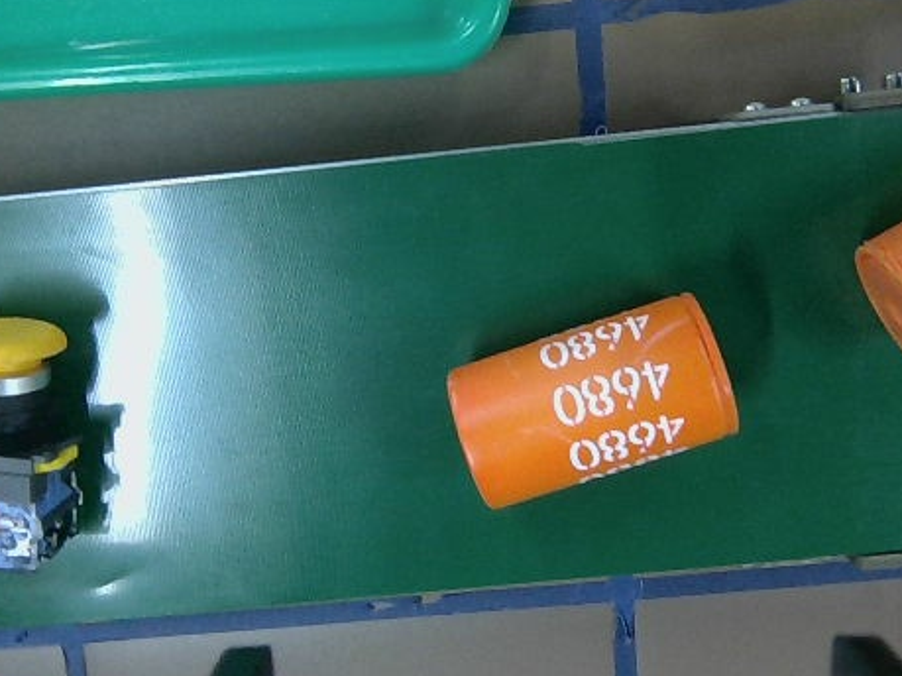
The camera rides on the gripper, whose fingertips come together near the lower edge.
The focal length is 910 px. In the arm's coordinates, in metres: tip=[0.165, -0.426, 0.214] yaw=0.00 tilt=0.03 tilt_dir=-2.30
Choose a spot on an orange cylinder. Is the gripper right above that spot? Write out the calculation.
Orange cylinder: at (621, 392)
Going straight down, the gripper lands at: (528, 476)
Error right in the image ~ 0.027 m
Error up in the image ~ 0.025 m
Image right, in the arm's axes = (cos(yaw), sin(yaw)) = (cos(0.00), sin(0.00)) = (1.000, 0.000)
Image up, in the arm's axes = (-sin(yaw), cos(yaw)) = (0.000, 1.000)
Move = error right * image right + error up * image up = 0.027 * (1.000, 0.000) + 0.025 * (0.000, 1.000) = (0.027, 0.025) m
Target = tip + move = (0.165, -0.426) + (0.027, 0.025) = (0.192, -0.401) m
Distance to move = sqrt(0.027**2 + 0.025**2) = 0.037 m
Lined up (within 0.02 m)? 0.037 >= 0.02, so no
